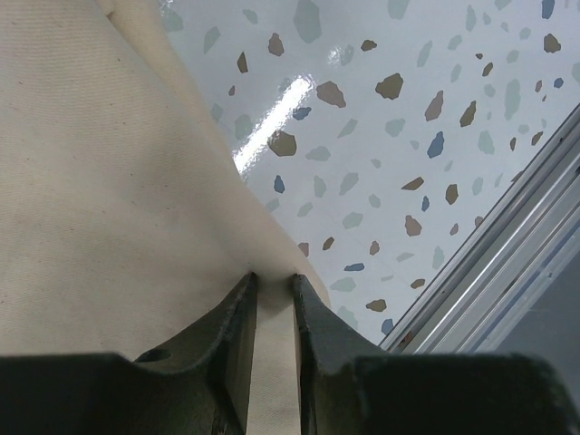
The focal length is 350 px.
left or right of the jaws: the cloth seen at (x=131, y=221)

Left.

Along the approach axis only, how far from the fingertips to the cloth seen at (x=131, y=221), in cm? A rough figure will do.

1 cm.

